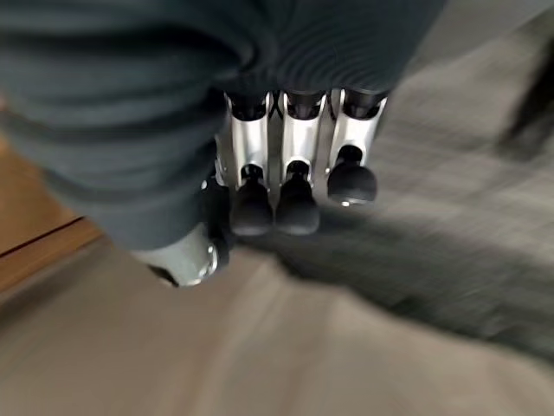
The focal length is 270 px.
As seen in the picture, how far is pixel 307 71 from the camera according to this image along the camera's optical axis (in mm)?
71

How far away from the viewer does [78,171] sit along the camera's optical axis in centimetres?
6.1

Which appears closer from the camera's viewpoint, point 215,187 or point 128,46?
point 128,46

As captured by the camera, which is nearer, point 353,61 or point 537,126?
point 353,61

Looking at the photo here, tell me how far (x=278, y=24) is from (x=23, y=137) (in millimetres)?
57

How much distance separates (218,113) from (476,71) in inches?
21.16

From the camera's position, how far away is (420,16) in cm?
6.0

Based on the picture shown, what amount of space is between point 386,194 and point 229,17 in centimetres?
52.5

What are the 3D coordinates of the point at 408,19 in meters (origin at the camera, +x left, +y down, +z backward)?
(-0.032, -0.044, -0.060)

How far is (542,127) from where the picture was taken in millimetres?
431

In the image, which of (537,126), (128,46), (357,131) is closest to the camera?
(128,46)

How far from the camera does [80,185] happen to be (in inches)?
2.59

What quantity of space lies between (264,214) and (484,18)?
0.221 m

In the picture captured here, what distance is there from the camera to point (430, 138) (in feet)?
1.552

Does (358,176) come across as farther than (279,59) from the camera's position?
Yes

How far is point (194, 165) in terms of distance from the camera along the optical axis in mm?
72

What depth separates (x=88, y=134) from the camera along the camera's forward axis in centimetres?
5.6

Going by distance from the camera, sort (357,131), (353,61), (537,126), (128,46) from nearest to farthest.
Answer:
1. (128,46)
2. (353,61)
3. (357,131)
4. (537,126)

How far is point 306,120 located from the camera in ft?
0.392

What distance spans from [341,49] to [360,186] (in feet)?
0.196

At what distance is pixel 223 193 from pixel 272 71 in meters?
0.075

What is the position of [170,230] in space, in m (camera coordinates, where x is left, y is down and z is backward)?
(0.031, 0.003, -0.090)

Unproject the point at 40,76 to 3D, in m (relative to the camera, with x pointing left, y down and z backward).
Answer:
(0.038, -0.025, -0.046)
